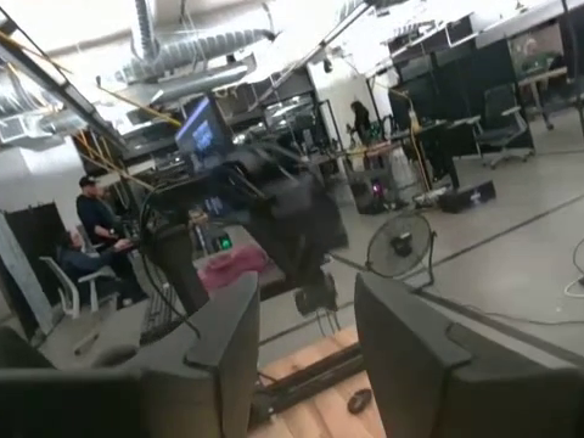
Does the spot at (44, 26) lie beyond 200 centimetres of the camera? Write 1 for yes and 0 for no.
1
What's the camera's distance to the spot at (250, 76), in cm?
555.8 centimetres
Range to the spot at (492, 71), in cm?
545.3 centimetres
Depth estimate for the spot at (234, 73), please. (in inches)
214.8 inches
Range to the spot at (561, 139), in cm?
573.0 centimetres
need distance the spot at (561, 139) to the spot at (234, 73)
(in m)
4.725 metres
